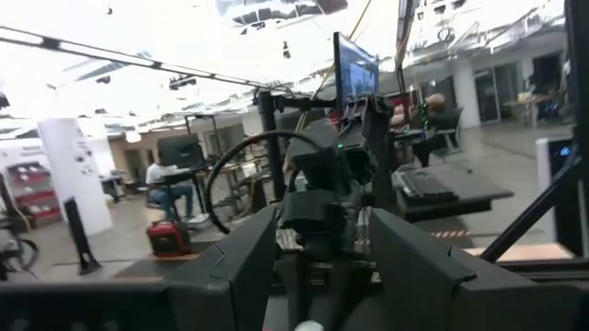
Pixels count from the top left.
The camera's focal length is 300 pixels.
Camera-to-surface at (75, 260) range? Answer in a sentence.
The photo places the surface at (75, 260) at a depth of 3.66 metres.
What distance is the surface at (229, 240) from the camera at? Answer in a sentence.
Measured from the camera, the surface at (229, 240) is 0.08 metres away.
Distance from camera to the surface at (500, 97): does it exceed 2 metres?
Yes
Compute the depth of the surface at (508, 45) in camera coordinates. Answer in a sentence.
Looking through the camera, the surface at (508, 45) is about 4.63 metres away.
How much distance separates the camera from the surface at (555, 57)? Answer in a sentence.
The distance between the lens and the surface at (555, 57) is 4.55 metres.
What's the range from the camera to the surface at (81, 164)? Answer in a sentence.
The photo places the surface at (81, 164) at a depth of 4.38 metres.
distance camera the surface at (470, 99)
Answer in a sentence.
Along the camera's viewing axis, the surface at (470, 99) is 4.86 metres out.
